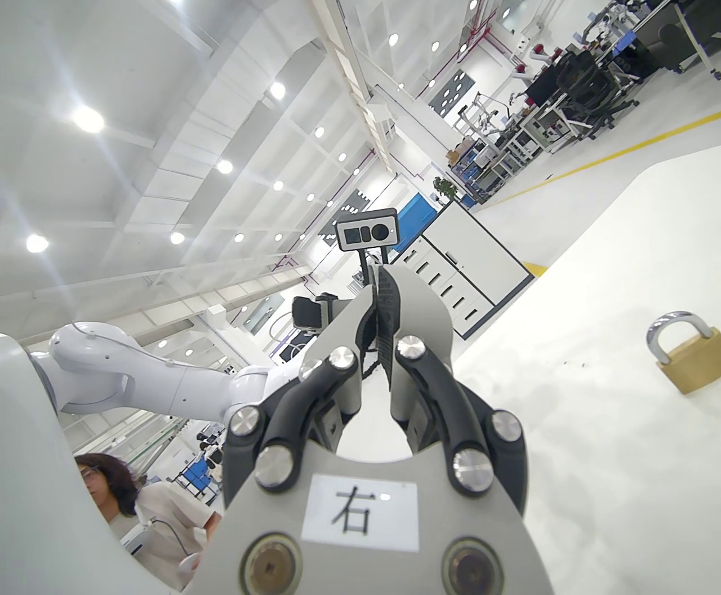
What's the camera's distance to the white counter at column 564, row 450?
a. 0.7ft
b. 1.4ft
a
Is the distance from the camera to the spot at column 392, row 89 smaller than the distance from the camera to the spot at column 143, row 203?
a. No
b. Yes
a
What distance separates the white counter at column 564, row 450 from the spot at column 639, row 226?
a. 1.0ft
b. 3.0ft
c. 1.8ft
a
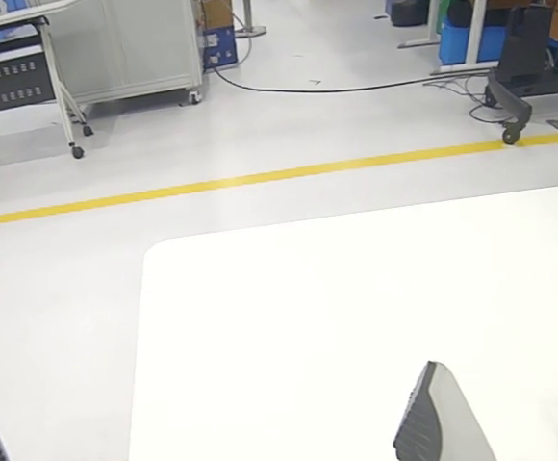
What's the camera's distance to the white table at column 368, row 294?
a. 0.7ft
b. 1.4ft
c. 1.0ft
b
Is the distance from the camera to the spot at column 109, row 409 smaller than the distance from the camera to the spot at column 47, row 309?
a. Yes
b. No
a
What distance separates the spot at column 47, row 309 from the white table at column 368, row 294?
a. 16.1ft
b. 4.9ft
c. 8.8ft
b
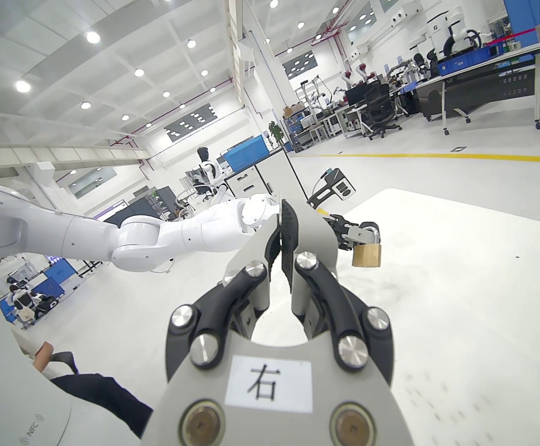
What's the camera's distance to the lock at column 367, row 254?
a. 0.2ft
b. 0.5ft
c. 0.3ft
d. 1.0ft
d
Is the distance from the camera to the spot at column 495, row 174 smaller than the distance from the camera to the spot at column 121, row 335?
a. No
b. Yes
b
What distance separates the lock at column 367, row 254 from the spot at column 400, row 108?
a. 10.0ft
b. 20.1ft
b
